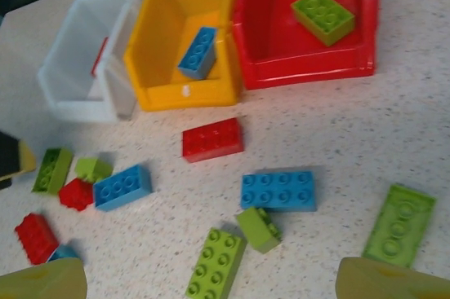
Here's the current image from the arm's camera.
Query: From the camera's view, would pushing the flat green brick @ <398, 226> on its right side make it slide toward the blue brick @ <279, 191>?
Result: Yes
Query: If a wipe transition reveals the image starting from the left edge, is the gripper revealed after or before the flat green brick @ <398, 226>?
Result: Before
